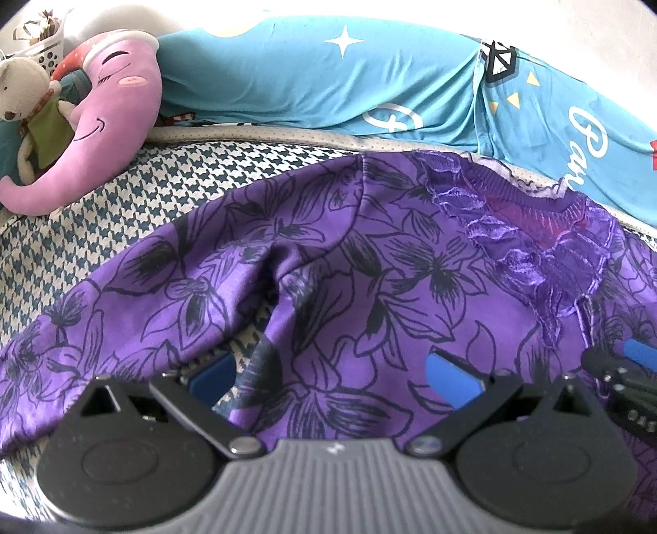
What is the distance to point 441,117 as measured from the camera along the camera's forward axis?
0.336m

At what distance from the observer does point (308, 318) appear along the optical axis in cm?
19.1

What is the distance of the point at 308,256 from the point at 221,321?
0.072 meters

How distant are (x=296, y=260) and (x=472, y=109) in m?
0.311

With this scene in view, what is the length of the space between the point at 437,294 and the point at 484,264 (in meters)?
0.057

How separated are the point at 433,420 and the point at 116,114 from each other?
1.473 feet

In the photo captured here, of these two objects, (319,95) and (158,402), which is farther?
(319,95)

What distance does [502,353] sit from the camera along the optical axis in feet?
0.638

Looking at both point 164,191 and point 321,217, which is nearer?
point 321,217

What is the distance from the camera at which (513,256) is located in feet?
0.793

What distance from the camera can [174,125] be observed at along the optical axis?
15.45 inches

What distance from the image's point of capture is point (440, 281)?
22.8cm

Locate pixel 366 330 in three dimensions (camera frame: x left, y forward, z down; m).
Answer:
(-0.021, 0.204, 0.032)

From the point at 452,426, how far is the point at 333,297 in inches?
5.80

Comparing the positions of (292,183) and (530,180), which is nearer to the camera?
(292,183)

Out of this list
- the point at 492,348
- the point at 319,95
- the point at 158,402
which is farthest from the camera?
the point at 319,95

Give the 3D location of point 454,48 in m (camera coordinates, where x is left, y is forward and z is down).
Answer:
(-0.153, 0.286, -0.301)

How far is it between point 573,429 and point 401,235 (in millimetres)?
210

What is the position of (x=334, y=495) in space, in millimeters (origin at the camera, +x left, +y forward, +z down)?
(0, 47, 39)

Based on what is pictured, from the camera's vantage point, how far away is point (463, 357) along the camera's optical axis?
0.193 m

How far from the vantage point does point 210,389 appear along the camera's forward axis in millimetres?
109

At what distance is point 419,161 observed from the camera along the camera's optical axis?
29.2 centimetres

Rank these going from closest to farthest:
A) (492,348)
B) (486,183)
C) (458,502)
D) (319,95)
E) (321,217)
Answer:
(458,502) → (492,348) → (321,217) → (486,183) → (319,95)
